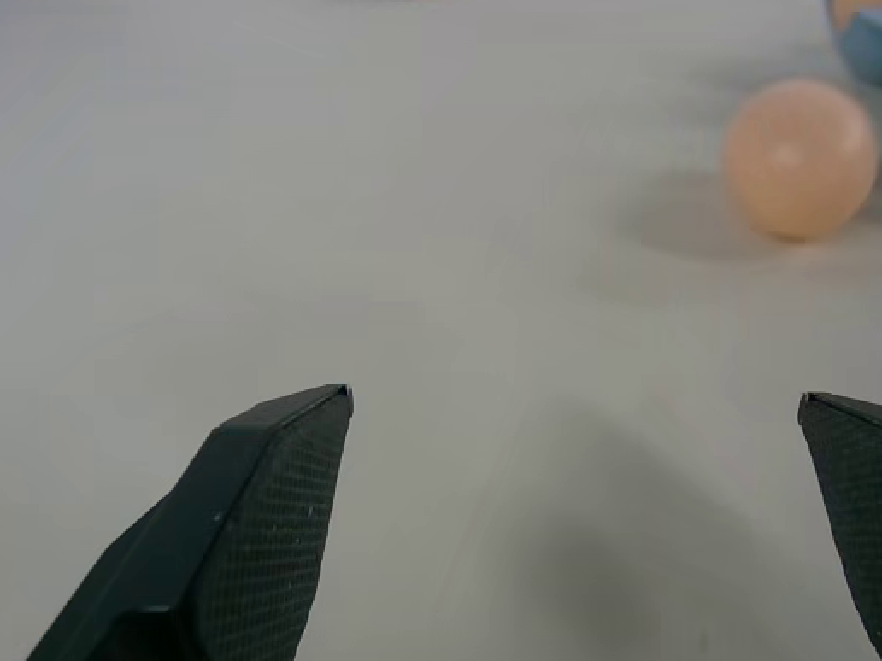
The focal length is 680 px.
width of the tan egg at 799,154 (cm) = 3.8
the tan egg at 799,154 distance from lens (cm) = 17.0
